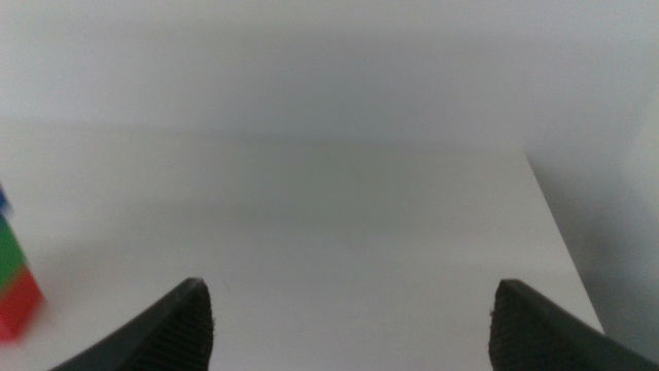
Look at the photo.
Operator: lateral delta fingertips to the red cube at [19, 307]
No need to be exact. Reply in plain English.
Robot: From here, 27 centimeters to the left.
Operator: Tell me whether the jaws would still fall short of the red cube at [19, 307] once pushed 9 centimeters along their axis. Yes or no?
Robot: yes
